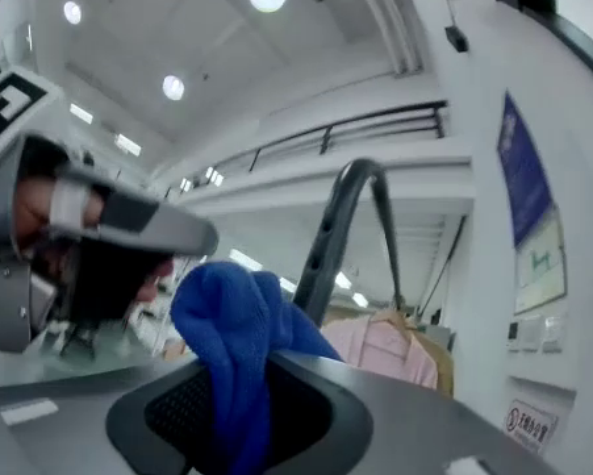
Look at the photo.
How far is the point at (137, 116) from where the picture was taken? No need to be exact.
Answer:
Estimated at 4.6 meters.
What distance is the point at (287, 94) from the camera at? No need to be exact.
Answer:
The point at (287, 94) sits about 3.5 meters away.
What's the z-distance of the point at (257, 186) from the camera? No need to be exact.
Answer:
Estimated at 2.5 meters.
